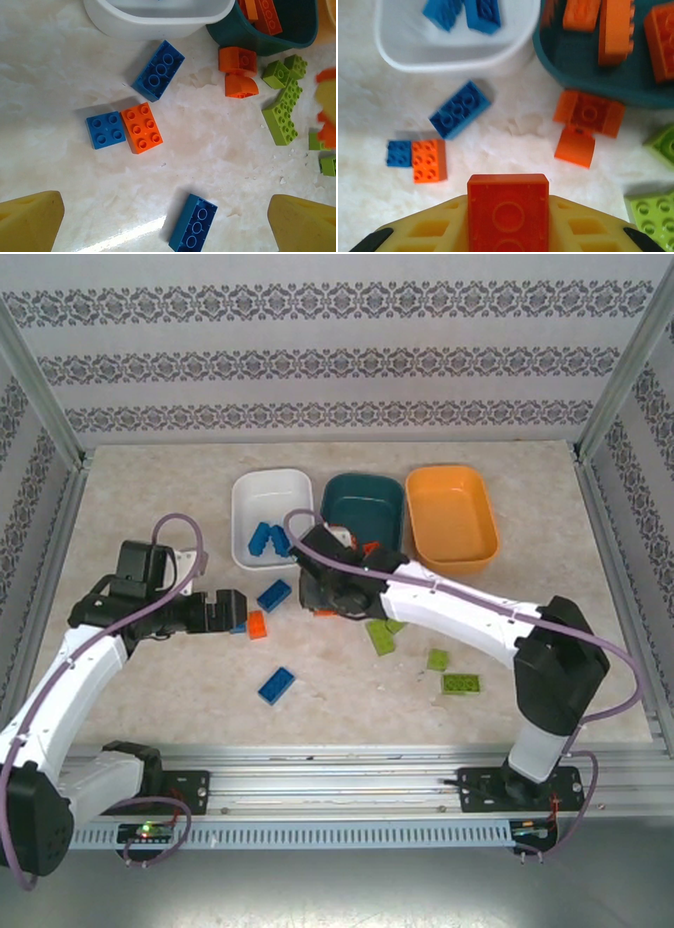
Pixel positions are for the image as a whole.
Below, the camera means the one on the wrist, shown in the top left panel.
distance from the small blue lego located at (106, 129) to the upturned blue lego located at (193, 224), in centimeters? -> approx 14.3 centimeters
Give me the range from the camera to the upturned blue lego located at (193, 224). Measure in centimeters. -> That's 23.2 centimeters.
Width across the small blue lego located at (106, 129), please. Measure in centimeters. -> I'd estimate 3.2 centimeters.
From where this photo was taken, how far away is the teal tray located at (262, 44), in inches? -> It's 10.7 inches away.
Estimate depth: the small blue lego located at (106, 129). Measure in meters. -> Depth: 0.201 meters.
